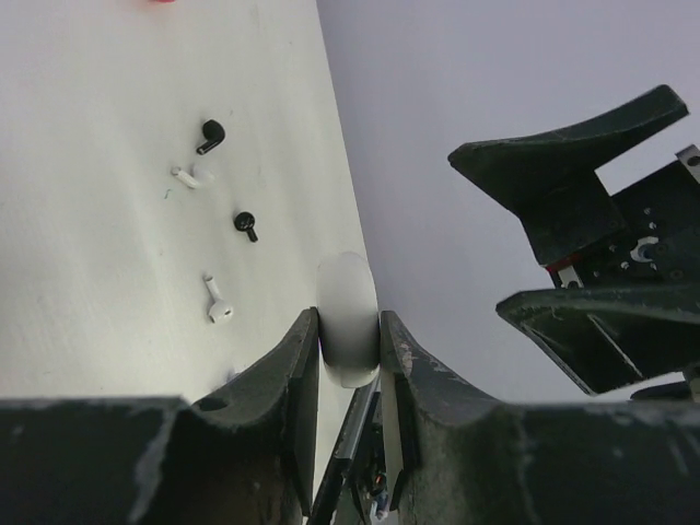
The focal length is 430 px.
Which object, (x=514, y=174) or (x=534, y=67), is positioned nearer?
(x=514, y=174)

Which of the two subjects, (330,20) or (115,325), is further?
(330,20)

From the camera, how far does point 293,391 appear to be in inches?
3.20

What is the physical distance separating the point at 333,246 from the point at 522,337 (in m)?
0.447

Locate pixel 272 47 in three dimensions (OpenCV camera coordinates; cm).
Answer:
(-9.2, -23.6, 46.7)

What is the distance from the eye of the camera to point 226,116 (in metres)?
0.344

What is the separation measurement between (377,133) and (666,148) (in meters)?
0.471

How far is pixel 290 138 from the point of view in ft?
1.578

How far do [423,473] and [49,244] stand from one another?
0.605 feet

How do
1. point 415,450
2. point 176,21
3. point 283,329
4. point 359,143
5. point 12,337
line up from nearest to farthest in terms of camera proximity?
point 415,450 → point 12,337 → point 176,21 → point 283,329 → point 359,143

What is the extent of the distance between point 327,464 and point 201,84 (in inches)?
15.18

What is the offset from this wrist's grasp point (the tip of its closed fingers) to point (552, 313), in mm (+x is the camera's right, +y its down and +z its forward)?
(80, 1, 18)

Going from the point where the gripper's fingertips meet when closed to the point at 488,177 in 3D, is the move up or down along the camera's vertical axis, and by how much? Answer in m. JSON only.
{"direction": "up", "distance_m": 0.065}

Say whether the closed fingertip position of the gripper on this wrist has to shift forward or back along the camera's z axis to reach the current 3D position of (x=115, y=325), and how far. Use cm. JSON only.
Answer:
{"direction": "forward", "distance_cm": 5.8}

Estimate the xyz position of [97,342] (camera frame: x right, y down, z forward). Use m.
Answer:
(-0.120, 0.038, 0.196)

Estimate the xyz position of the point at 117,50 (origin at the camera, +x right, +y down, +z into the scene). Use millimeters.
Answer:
(-132, -117, 233)

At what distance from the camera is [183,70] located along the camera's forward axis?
292mm

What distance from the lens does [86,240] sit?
0.198 m

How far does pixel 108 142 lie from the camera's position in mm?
219

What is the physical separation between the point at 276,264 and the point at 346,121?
46.7cm

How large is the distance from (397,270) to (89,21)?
0.677 m

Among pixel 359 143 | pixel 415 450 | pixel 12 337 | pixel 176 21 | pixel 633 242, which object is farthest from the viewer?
pixel 359 143

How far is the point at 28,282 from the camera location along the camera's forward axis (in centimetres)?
16.9

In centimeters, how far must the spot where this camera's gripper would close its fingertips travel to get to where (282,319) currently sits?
25.7

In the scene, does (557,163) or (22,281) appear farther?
(557,163)

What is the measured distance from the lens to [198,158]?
0.974ft

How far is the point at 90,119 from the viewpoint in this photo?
0.209 m
